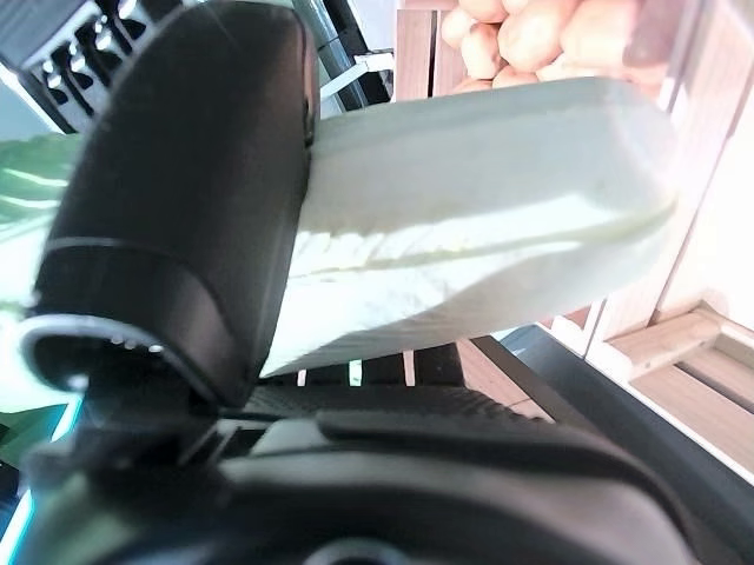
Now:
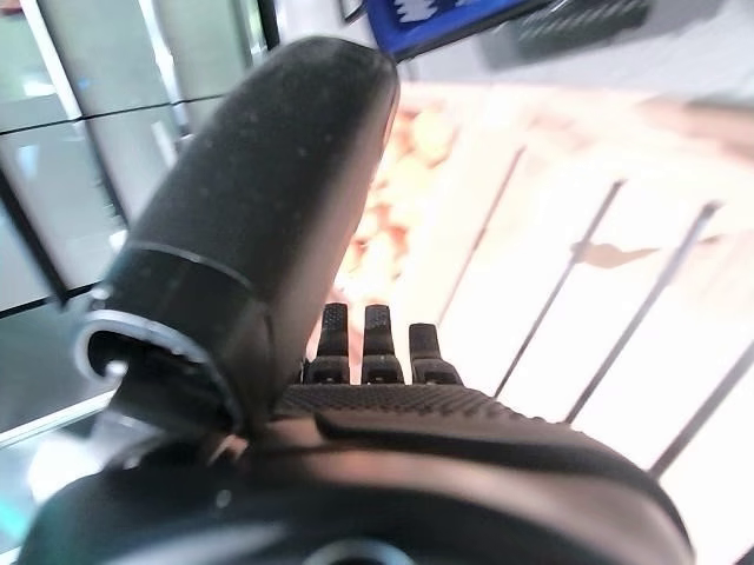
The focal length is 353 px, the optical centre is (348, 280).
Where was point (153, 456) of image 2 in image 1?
on the gripper
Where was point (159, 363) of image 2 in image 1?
on the gripper
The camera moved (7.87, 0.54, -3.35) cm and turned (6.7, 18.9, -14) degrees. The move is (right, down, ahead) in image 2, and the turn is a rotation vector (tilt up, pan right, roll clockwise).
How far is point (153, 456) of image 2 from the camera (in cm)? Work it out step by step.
Same point in image 1: it moves with the camera, so can't triangulate
Estimated depth ≈ 4.7 cm
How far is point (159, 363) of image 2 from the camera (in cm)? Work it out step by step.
Same point in image 1: it moves with the camera, so can't triangulate
Estimated depth ≈ 5.1 cm
